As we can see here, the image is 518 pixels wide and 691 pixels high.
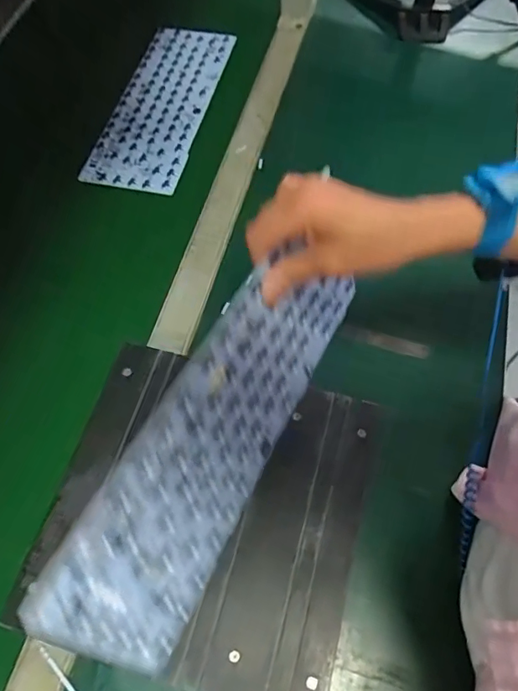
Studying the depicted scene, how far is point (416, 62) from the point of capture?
69.9 centimetres

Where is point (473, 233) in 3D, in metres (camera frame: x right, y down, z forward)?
(0.122, -0.063, 0.281)

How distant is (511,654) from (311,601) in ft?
0.63

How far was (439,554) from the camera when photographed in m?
0.40

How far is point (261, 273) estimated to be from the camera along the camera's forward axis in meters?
0.30

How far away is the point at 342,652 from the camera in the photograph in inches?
14.66

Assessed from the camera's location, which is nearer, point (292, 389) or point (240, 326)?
point (240, 326)

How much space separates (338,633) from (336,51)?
696 mm

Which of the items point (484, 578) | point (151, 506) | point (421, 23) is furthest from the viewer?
point (421, 23)

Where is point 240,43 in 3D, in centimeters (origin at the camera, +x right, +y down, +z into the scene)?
(-2.7, -45.9, 75.3)

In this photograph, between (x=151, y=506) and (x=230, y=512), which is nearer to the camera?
(x=151, y=506)

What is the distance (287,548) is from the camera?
1.298 feet

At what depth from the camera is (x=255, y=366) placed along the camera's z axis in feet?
1.03

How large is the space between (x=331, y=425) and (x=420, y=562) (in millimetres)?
129

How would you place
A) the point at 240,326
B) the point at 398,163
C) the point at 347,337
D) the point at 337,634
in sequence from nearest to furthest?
the point at 240,326
the point at 337,634
the point at 347,337
the point at 398,163

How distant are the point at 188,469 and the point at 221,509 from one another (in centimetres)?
5.9

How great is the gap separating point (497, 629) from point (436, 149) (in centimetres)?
80.0

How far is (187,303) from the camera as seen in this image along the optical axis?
514 millimetres

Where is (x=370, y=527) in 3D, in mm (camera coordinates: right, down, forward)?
(93, 151, 414)

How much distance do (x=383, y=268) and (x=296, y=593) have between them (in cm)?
25.6

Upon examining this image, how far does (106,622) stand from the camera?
24.4 centimetres

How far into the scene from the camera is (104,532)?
0.762 feet

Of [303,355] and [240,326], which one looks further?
[303,355]
